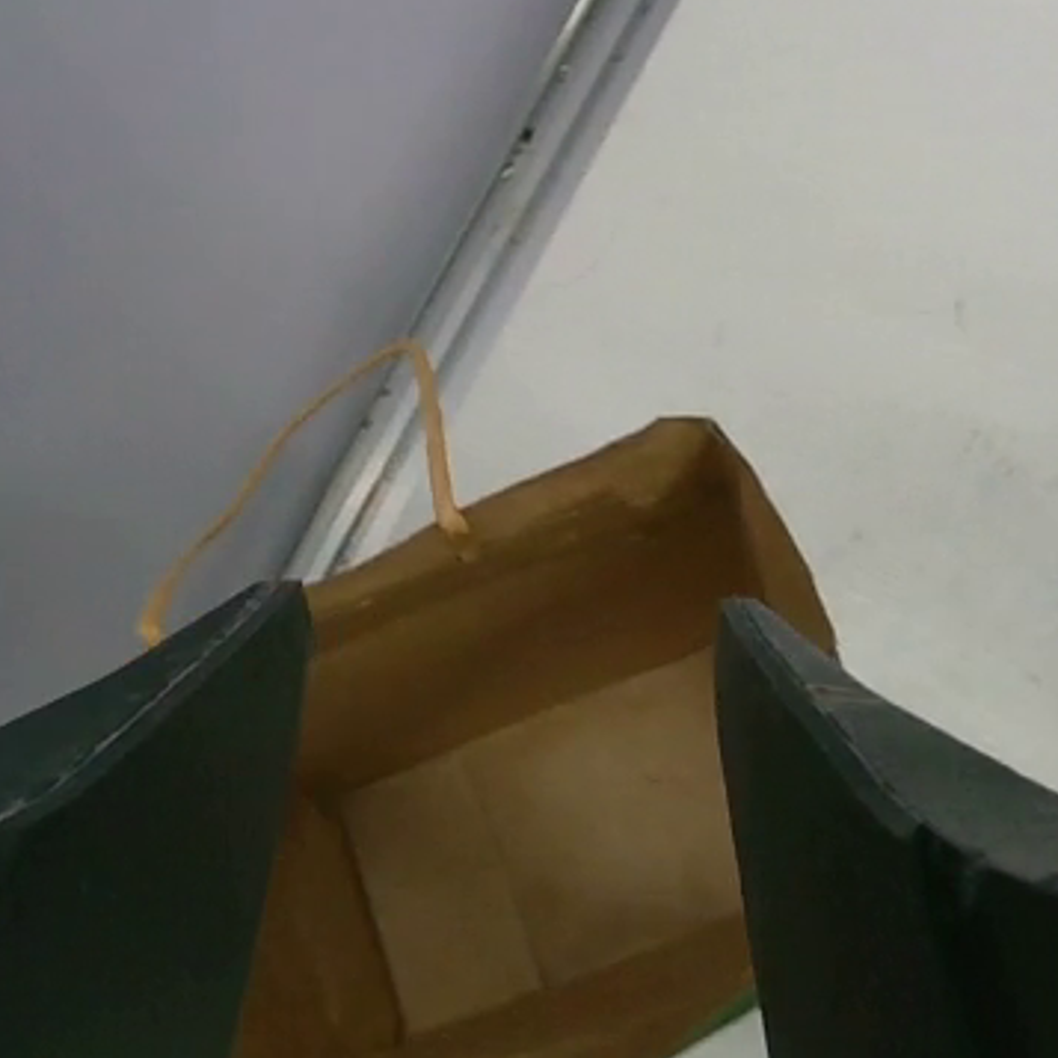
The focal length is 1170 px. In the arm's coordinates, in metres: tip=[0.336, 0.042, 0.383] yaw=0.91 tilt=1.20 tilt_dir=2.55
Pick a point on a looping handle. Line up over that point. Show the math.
Looping handle: at (410, 351)
Going straight down, the gripper lands at: (686, 784)
Offset right in the picture: about -0.130 m
Offset up in the picture: about 0.206 m
Picture right, in the arm's axes = (cos(yaw), sin(yaw)) = (cos(0.91), sin(0.91)) = (0.614, 0.790)
Picture up, in the arm's axes = (-sin(yaw), cos(yaw)) = (-0.790, 0.614)
Move = offset right * picture right + offset up * picture up = -0.130 * (0.614, 0.790) + 0.206 * (-0.790, 0.614) = (-0.243, 0.024) m
New position = tip + move = (0.336, 0.042) + (-0.243, 0.024) = (0.093, 0.066) m
Length of the move = sqrt((-0.243)^2 + 0.024^2) = 0.244 m
Already lined up (within 0.02 m)? 0.244 >= 0.02, so no
